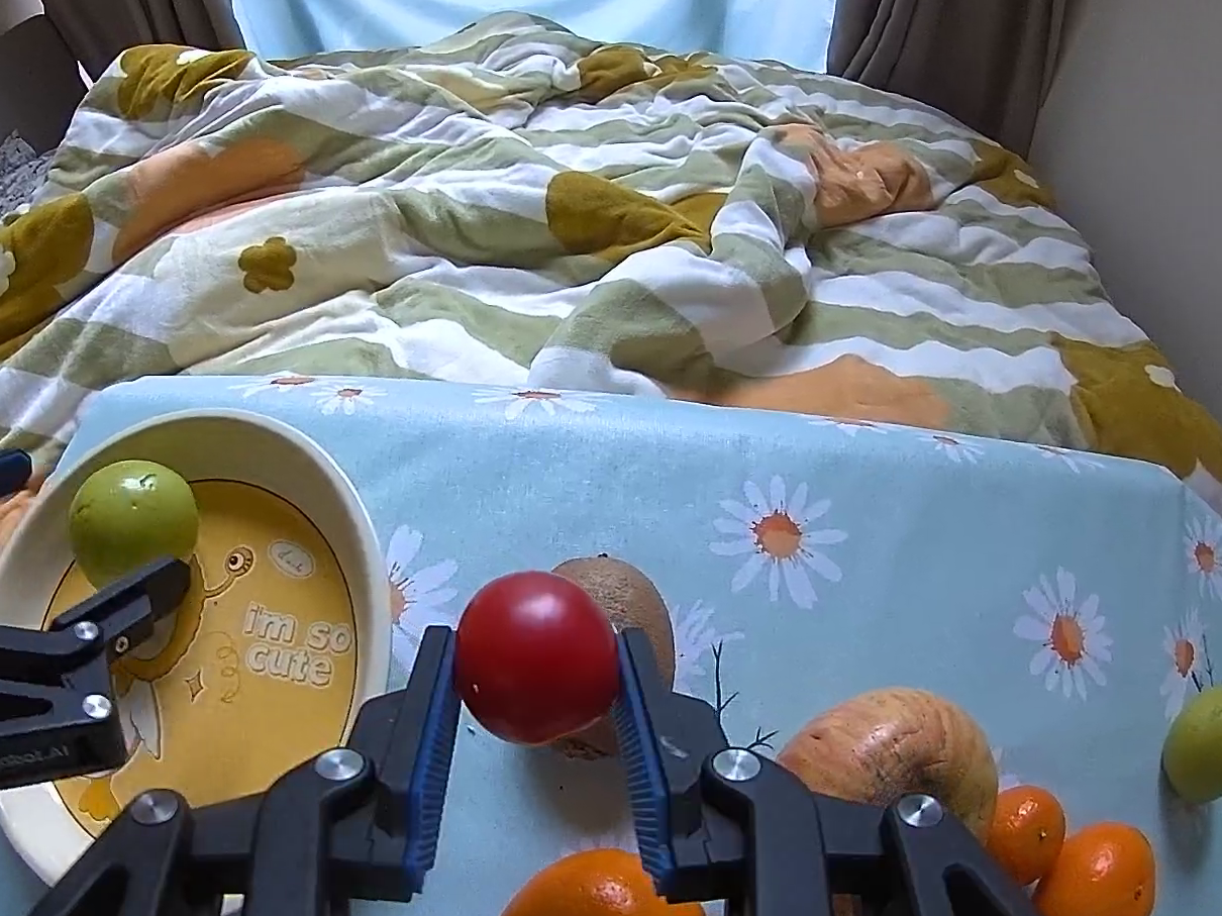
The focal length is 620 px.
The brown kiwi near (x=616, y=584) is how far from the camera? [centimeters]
18.6
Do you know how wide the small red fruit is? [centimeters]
3.0
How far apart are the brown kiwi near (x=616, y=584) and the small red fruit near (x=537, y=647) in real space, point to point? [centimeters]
8.4
